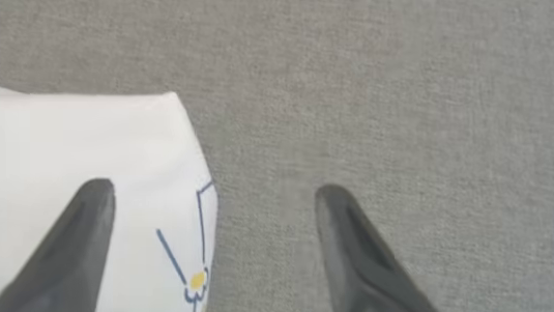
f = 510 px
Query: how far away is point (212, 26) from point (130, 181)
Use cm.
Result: 10.7 centimeters
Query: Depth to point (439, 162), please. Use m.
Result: 0.240 meters
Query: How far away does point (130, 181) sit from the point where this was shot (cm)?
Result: 17.3 centimeters
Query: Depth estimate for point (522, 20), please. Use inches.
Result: 10.9 inches
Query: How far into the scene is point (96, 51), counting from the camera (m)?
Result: 0.237 meters
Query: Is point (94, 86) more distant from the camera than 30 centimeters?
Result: no
